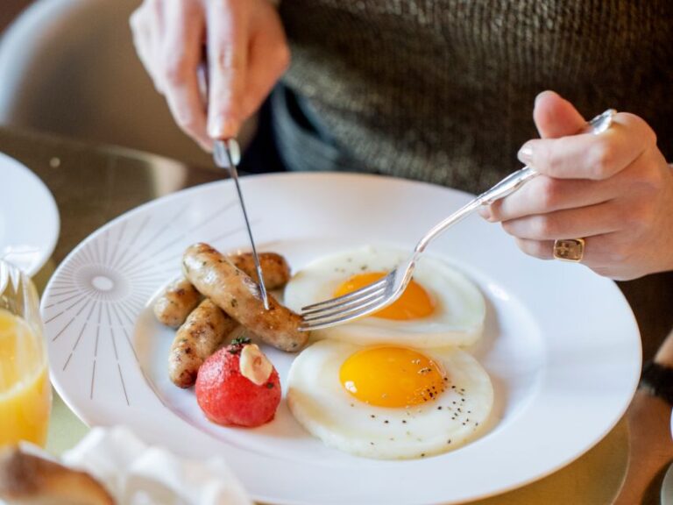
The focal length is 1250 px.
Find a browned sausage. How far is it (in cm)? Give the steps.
Location: (242, 298)
Edges: (185, 252), (301, 346)
Apparent span = √((301 − 185)² + (346 − 252)²) = 149 px
True span ≈ 7.5 cm
Depth = focal length × true span / apparent span = 1250 × 7.5 / 149 = 62.9 cm
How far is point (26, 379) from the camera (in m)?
0.506
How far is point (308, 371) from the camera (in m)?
0.603
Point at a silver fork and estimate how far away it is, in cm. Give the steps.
Location: (405, 269)
Edges: (302, 330), (612, 109)
Apparent span = √((612 − 302)² + (330 − 109)²) = 381 px
True span ≈ 19.1 cm
Depth = focal length × true span / apparent span = 1250 × 19.1 / 381 = 62.7 cm
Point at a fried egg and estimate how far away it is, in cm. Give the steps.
Location: (388, 398)
Edges: (288, 391), (492, 407)
Apparent span = √((492 − 288)² + (407 − 391)²) = 205 px
True span ≈ 9.6 cm
Depth = focal length × true span / apparent span = 1250 × 9.6 / 205 = 58.5 cm
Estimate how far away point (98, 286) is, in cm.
64.0
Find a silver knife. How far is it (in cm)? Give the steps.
Location: (230, 161)
Edges: (223, 140), (267, 309)
Apparent span = √((267 − 223)² + (309 − 140)²) = 175 px
True span ≈ 9.4 cm
Depth = focal length × true span / apparent span = 1250 × 9.4 / 175 = 67.1 cm
